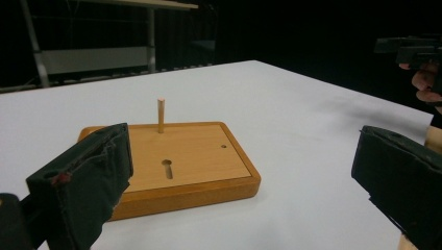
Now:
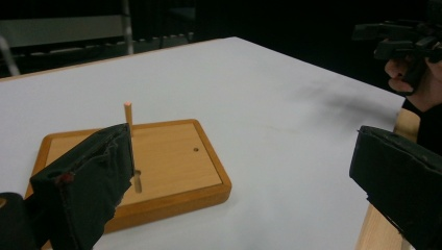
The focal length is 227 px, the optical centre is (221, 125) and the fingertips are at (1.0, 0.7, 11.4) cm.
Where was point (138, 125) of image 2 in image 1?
[168, 123]
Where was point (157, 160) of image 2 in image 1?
[187, 153]
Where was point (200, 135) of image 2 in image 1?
[227, 135]
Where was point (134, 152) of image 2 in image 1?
[166, 146]
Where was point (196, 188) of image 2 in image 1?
[225, 178]
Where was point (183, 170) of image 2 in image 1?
[212, 162]
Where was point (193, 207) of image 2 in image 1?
[222, 198]
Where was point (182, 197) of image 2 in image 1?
[212, 185]
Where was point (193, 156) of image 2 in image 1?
[221, 152]
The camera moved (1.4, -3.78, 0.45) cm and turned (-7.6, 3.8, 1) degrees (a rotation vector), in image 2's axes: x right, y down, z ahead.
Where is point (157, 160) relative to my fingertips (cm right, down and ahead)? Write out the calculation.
In image 1: (187, 153)
Lens distortion: small
With the camera's turn undone = (187, 153) rotated by (7.6, -3.8, -1) degrees = (172, 124)
Shift in y = 124 - 160 = -36 px
Pixels from centre = 124 - 125 = -1 px
Depth = (focal length * move down - pixels from centre * move ahead) / shift = (227 * (-3.78) - (-1) * 0.45) / (-36) = (-858.06 - (-0.45)) / (-36) = -857.61 / (-36) = 23.8 cm
Right of the camera = (x - centre x) * depth / focal length = (157 - 221) * 23.8 / 227 = -6.7 cm
Down from the camera = (y - centre y) * depth / focal length = (160 - 125) * 23.8 / 227 = 3.7 cm
Offset = (right, down, depth) - fingertips = (-6.7, 3.7, 23.8) - (1.0, 0.7, 11.4) = (-7.7, 3.0, 12.4) cm
Would the fingertips close on that exact spot? no
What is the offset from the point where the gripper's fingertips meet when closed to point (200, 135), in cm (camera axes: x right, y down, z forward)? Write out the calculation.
In image 1: (227, 135)
Lens distortion: small
With the camera's turn undone = (227, 135) rotated by (7.6, -3.8, -1) degrees = (212, 105)
Shift in y = 105 - 135 = -30 px
Pixels from centre = 105 - 125 = -20 px
Depth = (focal length * move down - pixels from centre * move ahead) / shift = (227 * (-3.78) - (-20) * 0.45) / (-30) = (-858.06 - (-9)) / (-30) = -849.06 / (-30) = 28.3 cm
Right of the camera = (x - centre x) * depth / focal length = (200 - 221) * 28.3 / 227 = -2.6 cm
Down from the camera = (y - centre y) * depth / focal length = (135 - 125) * 28.3 / 227 = 1.2 cm
Offset = (right, down, depth) - fingertips = (-2.6, 1.2, 28.3) - (1.0, 0.7, 11.4) = (-3.6, 0.5, 16.9) cm
Would the fingertips close on that exact spot? no
